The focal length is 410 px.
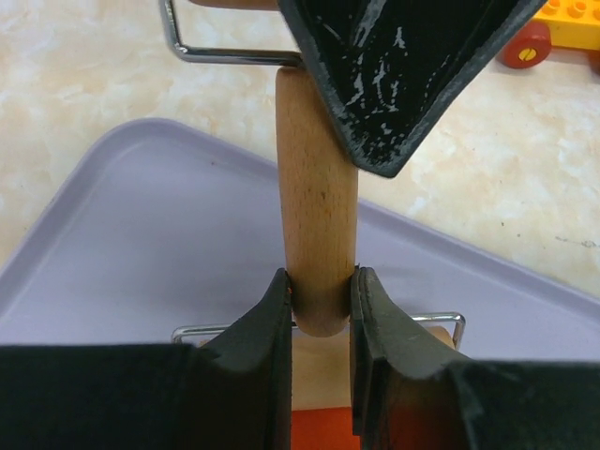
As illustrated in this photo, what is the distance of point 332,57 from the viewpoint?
0.083 meters

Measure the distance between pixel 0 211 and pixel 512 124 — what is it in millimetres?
290

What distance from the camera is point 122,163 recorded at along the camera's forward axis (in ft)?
0.749

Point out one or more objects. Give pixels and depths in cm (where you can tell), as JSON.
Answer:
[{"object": "lavender tray", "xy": [159, 244], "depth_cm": 21.2}, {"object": "marbled tabletop", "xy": [506, 187], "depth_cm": 22.3}, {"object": "dumpling wrapper", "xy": [321, 432]}]

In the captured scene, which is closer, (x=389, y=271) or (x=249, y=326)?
(x=249, y=326)

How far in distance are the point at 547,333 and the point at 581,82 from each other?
0.167 metres

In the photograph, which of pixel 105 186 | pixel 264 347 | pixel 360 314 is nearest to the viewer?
pixel 264 347

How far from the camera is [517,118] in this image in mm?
238

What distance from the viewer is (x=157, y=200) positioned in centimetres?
22.1

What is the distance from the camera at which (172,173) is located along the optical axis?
0.741 ft

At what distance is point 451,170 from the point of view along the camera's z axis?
8.93 inches

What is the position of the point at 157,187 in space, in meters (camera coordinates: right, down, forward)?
(-0.076, -0.020, 0.223)

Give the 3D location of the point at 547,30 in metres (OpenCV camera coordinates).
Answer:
(0.149, -0.117, 0.231)

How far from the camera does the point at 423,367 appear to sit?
0.067m

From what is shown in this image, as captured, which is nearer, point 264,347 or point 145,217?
point 264,347

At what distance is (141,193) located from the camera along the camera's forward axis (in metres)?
0.222

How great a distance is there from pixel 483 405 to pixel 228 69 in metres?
0.248
